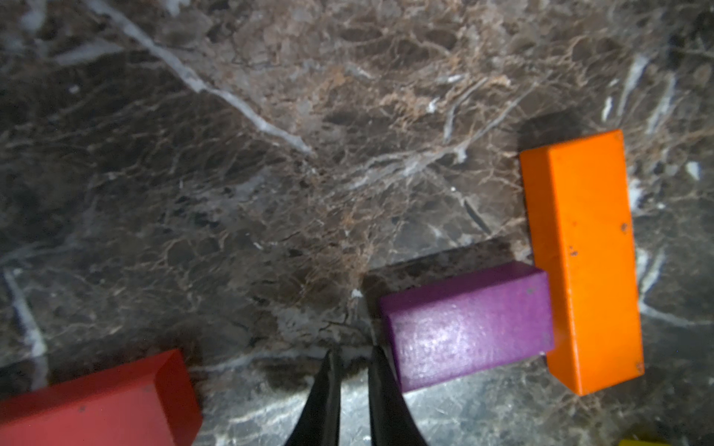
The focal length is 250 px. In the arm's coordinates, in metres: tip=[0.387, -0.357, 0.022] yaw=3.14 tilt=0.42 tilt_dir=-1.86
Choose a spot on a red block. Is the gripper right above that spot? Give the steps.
Red block: at (97, 406)
Going straight down, the gripper lands at: (350, 354)
Error right in the image ≈ -0.077 m
Error up in the image ≈ -0.001 m
Image right, in the arm's axes = (cos(yaw), sin(yaw)) = (cos(3.14), sin(3.14)) = (-1.000, 0.002)
Image up, in the arm's axes = (-sin(yaw), cos(yaw)) = (-0.002, -1.000)
Move = error right * image right + error up * image up = -0.077 * (-1.000, 0.002) + (-0.001) * (-0.002, -1.000) = (0.077, 0.001) m
Goal = tip + move = (0.387, -0.357) + (0.077, 0.001) = (0.464, -0.356) m
Distance to move = sqrt(0.077^2 + 0.001^2) = 0.077 m
Lined up (within 0.02 m)? 0.077 >= 0.02, so no
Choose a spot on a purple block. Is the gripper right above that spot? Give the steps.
Purple block: at (467, 324)
Going straight down, the gripper lands at: (350, 354)
Error right in the image ≈ 0.039 m
Error up in the image ≈ 0.016 m
Image right, in the arm's axes = (cos(yaw), sin(yaw)) = (cos(3.14), sin(3.14)) = (-1.000, 0.002)
Image up, in the arm's axes = (-sin(yaw), cos(yaw)) = (-0.002, -1.000)
Move = error right * image right + error up * image up = 0.039 * (-1.000, 0.002) + 0.016 * (-0.002, -1.000) = (-0.039, -0.016) m
Goal = tip + move = (0.387, -0.357) + (-0.039, -0.016) = (0.348, -0.373) m
Distance to move = sqrt((-0.039)^2 + (-0.016)^2) = 0.042 m
Lined up (within 0.02 m)? 0.042 >= 0.02, so no
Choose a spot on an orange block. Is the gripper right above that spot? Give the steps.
Orange block: at (579, 259)
Going straight down, the gripper lands at: (350, 354)
Error right in the image ≈ 0.080 m
Error up in the image ≈ 0.036 m
Image right, in the arm's axes = (cos(yaw), sin(yaw)) = (cos(3.14), sin(3.14)) = (-1.000, 0.002)
Image up, in the arm's axes = (-sin(yaw), cos(yaw)) = (-0.002, -1.000)
Move = error right * image right + error up * image up = 0.080 * (-1.000, 0.002) + 0.036 * (-0.002, -1.000) = (-0.080, -0.036) m
Goal = tip + move = (0.387, -0.357) + (-0.080, -0.036) = (0.307, -0.393) m
Distance to move = sqrt((-0.080)^2 + (-0.036)^2) = 0.088 m
Lined up (within 0.02 m)? 0.088 >= 0.02, so no
